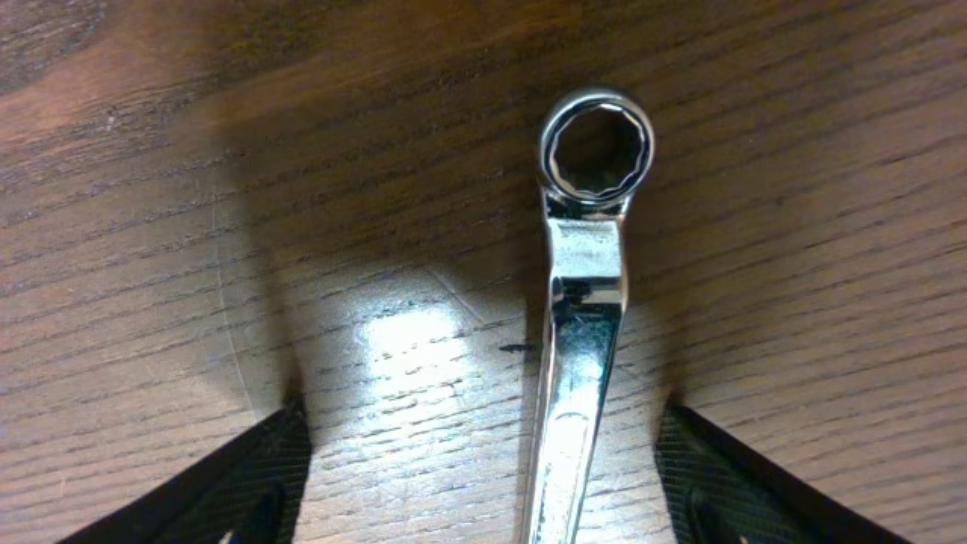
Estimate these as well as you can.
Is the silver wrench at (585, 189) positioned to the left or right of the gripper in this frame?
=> right
